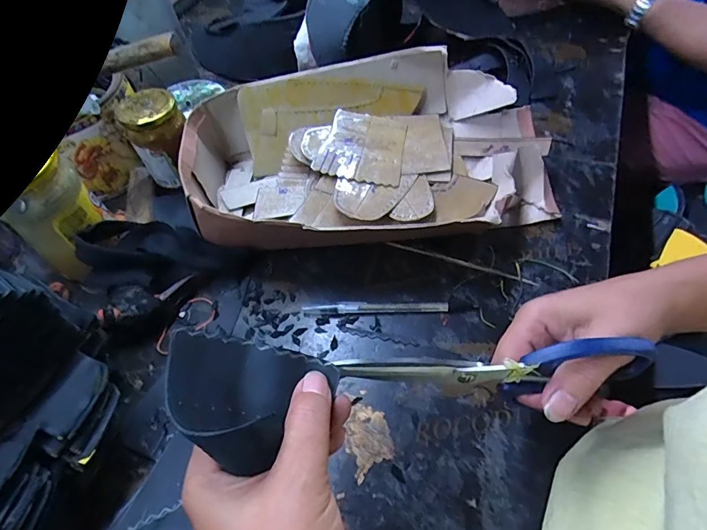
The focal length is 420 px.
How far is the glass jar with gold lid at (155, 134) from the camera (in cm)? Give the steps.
Edges: (120, 100), (180, 187)
Physical size ≈ 11.6 cm
Apparent size = sqrt((180 - 120)^2 + (187 - 100)^2) = 106 px
Depth = focal length * physical size / apparent size = 420 * 11.6 / 106 = 46.0 cm
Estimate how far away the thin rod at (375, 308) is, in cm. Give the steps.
Edges: (301, 309), (449, 308)
Physical size ≈ 13.7 cm
Apparent size = sqrt((449 - 301)^2 + (309 - 308)^2) = 148 px
Depth = focal length * physical size / apparent size = 420 * 13.7 / 148 = 38.9 cm
